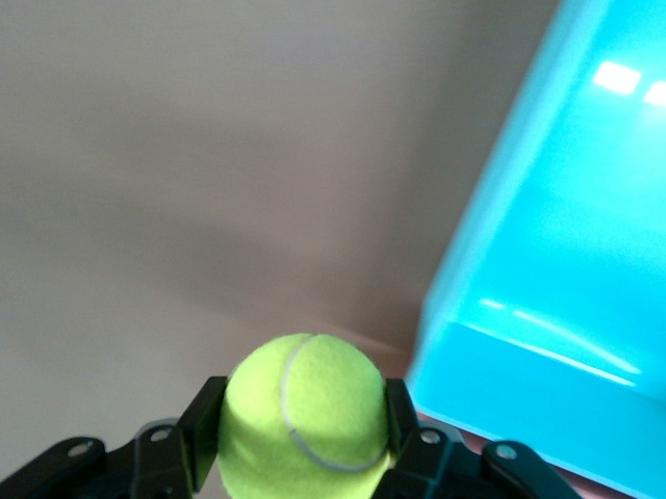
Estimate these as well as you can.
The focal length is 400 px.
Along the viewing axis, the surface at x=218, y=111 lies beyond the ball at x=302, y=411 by 0.151 metres.
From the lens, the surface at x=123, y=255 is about 0.326 metres away.
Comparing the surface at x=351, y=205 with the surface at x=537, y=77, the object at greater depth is the surface at x=351, y=205.
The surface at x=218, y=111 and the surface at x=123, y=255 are 0.145 metres apart.
